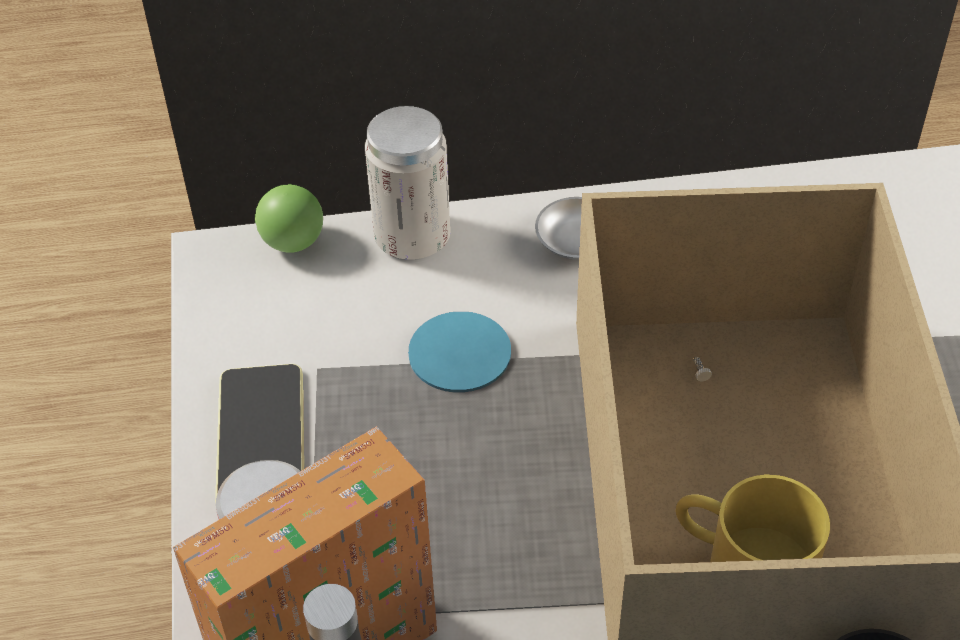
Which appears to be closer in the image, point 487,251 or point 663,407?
point 663,407

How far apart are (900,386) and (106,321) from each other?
1422 millimetres

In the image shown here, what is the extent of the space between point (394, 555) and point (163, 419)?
117.0cm

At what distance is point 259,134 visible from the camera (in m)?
1.688

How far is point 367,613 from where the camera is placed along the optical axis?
3.496 ft

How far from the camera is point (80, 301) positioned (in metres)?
2.295

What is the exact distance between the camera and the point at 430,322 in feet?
4.493

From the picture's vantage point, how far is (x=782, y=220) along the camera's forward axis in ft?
4.162

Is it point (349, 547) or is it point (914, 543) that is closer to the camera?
point (349, 547)

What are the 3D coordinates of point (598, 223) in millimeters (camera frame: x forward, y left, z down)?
(1264, -104, -84)

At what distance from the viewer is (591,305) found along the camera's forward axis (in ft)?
3.910

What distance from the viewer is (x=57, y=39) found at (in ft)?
9.005

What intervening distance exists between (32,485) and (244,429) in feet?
2.938

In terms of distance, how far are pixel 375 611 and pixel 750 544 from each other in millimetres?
329

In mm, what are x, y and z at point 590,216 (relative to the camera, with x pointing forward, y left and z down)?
(1227, -94, -88)

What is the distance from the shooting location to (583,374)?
51.36 inches

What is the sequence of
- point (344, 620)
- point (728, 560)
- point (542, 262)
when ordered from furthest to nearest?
point (542, 262) > point (728, 560) > point (344, 620)

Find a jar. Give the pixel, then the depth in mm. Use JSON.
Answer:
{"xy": [408, 182], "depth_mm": 1348}

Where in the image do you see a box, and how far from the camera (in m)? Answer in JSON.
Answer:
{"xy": [316, 543], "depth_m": 0.967}
